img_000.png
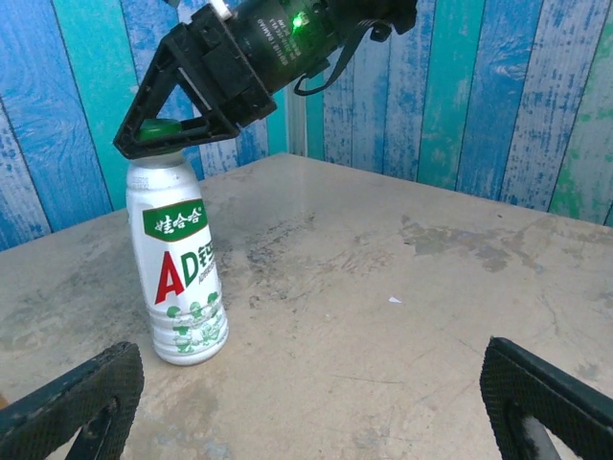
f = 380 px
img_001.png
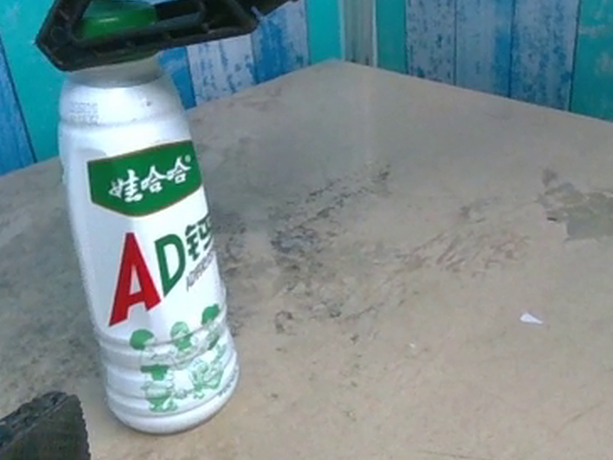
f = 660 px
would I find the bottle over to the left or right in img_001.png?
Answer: left
